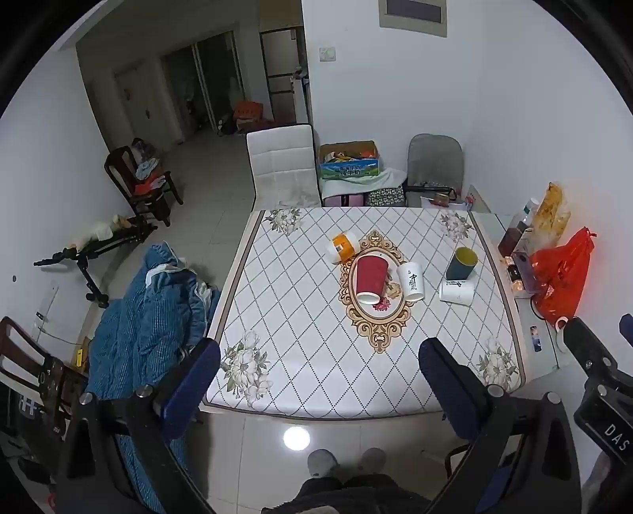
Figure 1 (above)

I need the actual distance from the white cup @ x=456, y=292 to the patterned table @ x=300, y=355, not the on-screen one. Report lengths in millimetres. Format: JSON {"result_mm": 445}
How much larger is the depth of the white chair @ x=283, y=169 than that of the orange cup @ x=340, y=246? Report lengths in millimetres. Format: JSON {"result_mm": 738}
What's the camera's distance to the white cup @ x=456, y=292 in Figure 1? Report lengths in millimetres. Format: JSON {"result_mm": 580}
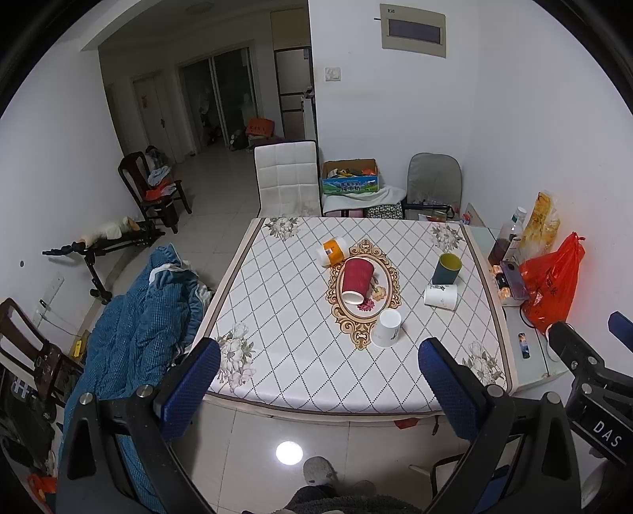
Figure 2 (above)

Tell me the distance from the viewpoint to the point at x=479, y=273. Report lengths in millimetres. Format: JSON {"result_mm": 724}
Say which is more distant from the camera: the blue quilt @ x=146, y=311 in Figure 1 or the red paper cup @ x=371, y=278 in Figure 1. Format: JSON {"result": "blue quilt"}
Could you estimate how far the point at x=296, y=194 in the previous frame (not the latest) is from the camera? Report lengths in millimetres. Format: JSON {"result_mm": 1517}
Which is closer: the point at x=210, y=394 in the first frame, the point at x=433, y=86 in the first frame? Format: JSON {"result": "point at x=210, y=394 in the first frame"}
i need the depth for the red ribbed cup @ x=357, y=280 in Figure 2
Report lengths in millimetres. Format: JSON {"result_mm": 656}
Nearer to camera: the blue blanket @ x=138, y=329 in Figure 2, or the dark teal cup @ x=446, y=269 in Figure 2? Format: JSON {"result": "dark teal cup"}
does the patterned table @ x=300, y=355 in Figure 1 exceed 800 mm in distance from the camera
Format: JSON {"result": false}
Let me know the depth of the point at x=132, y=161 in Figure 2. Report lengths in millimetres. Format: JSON {"result_mm": 1848}
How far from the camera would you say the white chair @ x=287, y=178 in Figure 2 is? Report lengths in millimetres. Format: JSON {"result_mm": 1524}
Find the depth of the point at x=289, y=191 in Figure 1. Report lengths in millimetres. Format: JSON {"result_mm": 1526}
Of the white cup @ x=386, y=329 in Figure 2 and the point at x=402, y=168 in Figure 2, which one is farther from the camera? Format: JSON {"result": "point at x=402, y=168 in Figure 2"}
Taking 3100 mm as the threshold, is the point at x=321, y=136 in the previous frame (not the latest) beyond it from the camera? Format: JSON {"result": false}
